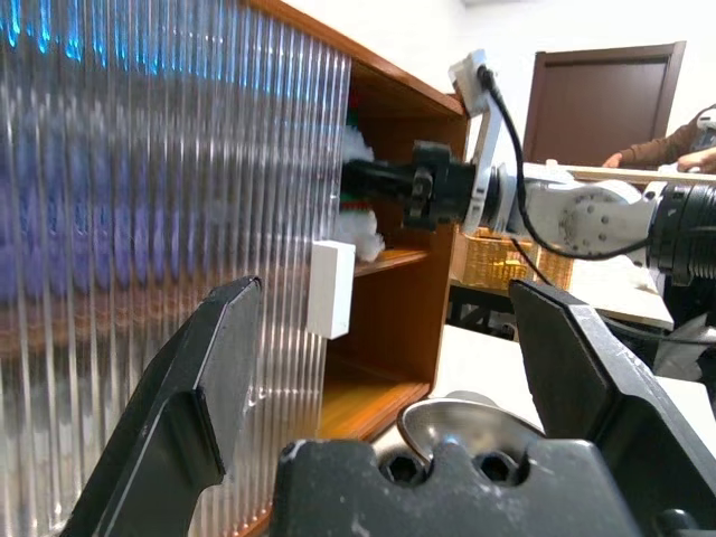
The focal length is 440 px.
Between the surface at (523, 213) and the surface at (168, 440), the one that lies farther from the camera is the surface at (523, 213).
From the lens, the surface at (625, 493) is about 7 cm away.
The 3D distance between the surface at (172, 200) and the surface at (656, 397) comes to 19 cm.
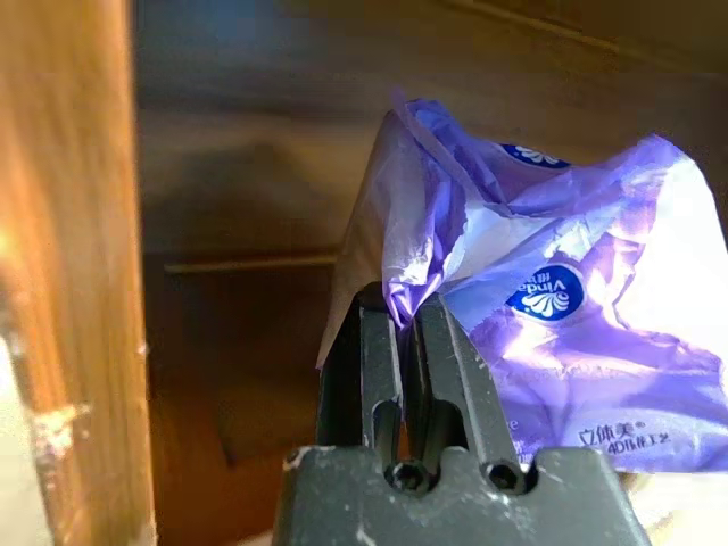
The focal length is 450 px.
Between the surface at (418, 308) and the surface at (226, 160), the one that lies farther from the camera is the surface at (226, 160).
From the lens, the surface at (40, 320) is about 8 cm away.
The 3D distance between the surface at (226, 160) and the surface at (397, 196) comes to 20 cm.
